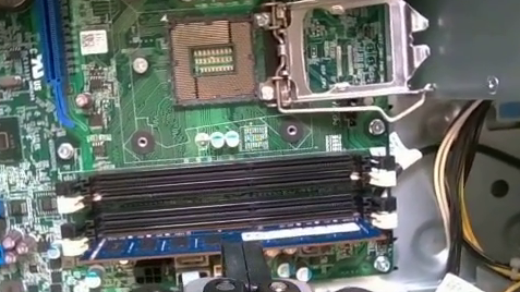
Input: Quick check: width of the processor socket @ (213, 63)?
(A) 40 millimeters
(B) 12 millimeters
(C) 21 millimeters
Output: (A)
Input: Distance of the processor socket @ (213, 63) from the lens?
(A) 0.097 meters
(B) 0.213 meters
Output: (B)
